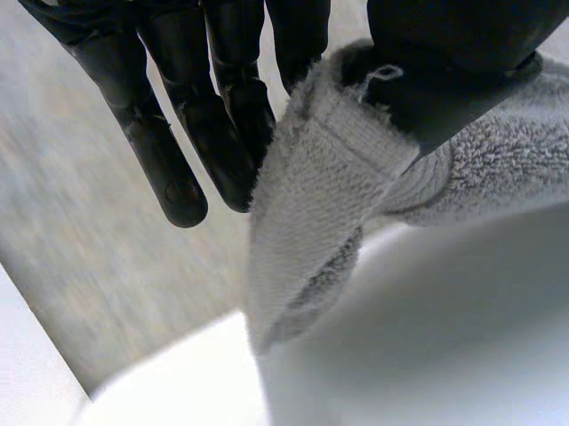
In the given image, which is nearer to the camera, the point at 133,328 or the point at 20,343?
the point at 20,343

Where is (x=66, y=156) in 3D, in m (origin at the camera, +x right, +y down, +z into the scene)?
(-0.321, -0.087, 0.507)

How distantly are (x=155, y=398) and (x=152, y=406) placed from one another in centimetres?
1.5

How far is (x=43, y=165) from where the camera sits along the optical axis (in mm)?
501

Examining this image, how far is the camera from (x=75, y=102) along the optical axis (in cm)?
50.3

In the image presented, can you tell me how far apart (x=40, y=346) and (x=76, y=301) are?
0.073 m

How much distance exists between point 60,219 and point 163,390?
0.289 m

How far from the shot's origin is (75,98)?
0.502 meters

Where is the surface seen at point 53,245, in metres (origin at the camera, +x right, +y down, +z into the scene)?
(-0.344, 0.044, 0.515)

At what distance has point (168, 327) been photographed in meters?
0.565

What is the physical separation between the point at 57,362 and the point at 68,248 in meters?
0.165

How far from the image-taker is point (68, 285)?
20.65 inches

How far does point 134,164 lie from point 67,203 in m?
0.113

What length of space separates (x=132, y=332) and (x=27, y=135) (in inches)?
13.07

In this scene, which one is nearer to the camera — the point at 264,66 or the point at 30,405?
the point at 30,405

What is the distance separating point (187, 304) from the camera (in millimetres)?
569

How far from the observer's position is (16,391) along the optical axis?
408 mm

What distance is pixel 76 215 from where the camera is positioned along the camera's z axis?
517mm

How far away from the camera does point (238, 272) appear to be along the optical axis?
22.97 inches

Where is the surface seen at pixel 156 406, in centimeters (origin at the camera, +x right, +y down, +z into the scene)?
(-15.8, 23.4, 42.5)
